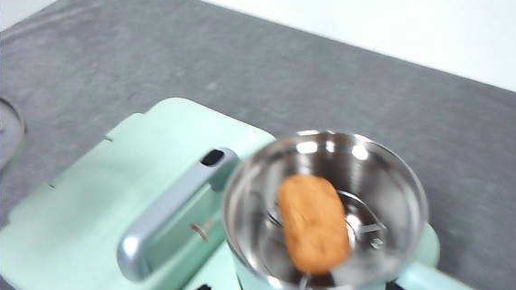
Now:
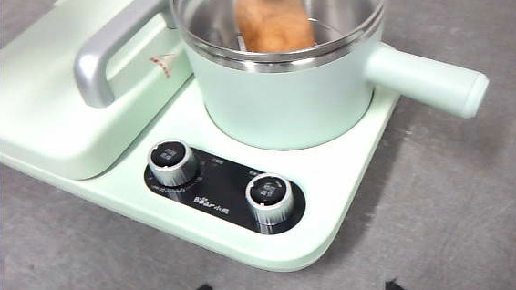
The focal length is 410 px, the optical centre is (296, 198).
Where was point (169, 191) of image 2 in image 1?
out of view
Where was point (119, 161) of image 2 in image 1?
out of view
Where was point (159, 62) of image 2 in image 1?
[198, 230]
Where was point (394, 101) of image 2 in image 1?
hidden
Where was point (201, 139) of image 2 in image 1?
out of view
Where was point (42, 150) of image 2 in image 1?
out of view
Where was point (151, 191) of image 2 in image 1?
out of view
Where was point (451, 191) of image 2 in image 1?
out of view
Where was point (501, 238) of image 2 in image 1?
out of view
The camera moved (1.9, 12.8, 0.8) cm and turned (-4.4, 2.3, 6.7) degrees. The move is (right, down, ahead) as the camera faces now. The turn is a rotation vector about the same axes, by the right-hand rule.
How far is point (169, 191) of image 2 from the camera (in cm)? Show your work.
Same point in image 1: out of view, so can't triangulate
Depth by eye ≈ 31.8 cm
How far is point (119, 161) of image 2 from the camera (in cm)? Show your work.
Same point in image 1: out of view, so can't triangulate
Depth by eye ≈ 33.7 cm
